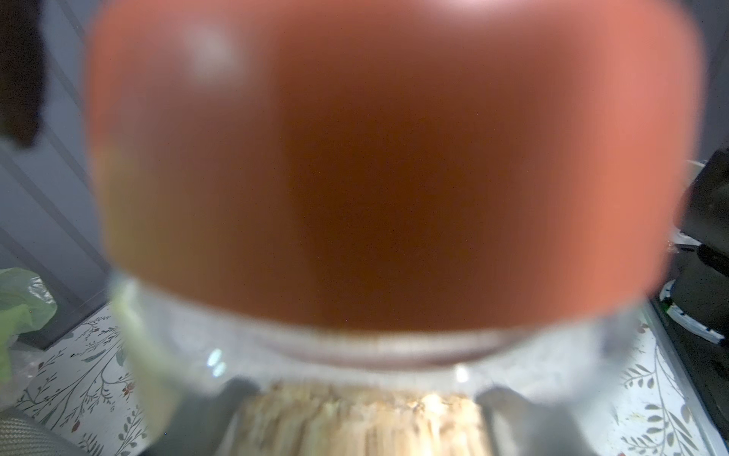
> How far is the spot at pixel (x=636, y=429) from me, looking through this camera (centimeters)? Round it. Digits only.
23
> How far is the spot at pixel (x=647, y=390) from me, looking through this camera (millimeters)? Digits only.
242
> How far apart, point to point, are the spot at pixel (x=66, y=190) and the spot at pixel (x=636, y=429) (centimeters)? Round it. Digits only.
75
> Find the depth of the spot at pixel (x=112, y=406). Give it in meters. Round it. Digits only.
0.30
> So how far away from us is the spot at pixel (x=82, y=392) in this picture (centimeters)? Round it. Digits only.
32
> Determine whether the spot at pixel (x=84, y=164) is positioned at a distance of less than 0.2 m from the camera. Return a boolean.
false
